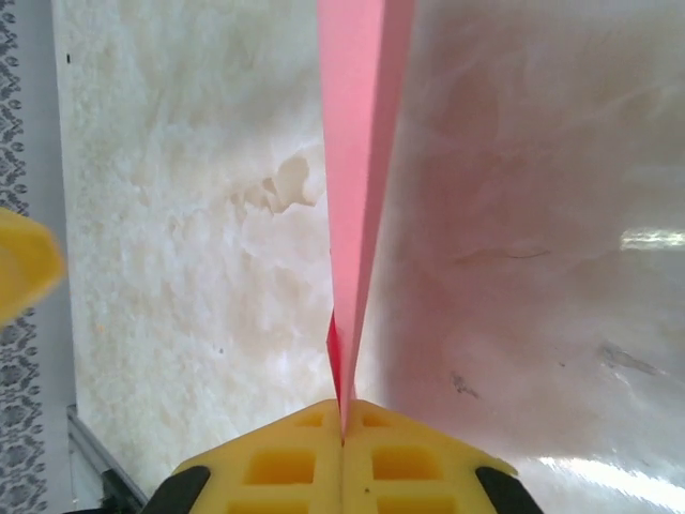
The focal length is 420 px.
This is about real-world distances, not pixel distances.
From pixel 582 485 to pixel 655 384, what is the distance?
0.04m

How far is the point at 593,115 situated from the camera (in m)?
0.12

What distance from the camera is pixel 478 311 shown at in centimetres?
14.6

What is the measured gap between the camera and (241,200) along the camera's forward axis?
9.87 inches

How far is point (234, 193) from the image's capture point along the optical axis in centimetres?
25.5

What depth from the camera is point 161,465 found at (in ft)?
1.22

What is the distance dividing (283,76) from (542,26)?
13.0 centimetres

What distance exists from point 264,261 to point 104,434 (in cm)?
41.3

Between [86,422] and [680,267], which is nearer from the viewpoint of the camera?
[680,267]

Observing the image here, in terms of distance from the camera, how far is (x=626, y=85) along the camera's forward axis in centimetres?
11.2

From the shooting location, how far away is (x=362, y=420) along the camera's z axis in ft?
0.26

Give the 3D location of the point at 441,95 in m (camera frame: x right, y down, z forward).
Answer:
(0.036, -0.060, 0.151)

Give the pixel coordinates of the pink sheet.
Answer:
(359, 161)

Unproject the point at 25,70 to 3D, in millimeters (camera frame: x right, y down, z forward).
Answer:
(-441, -265, 577)

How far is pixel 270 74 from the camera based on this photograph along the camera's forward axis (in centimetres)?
22.3

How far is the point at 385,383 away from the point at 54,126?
652 mm

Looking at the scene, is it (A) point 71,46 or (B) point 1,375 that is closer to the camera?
(A) point 71,46

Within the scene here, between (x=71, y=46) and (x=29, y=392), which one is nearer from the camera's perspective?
(x=71, y=46)
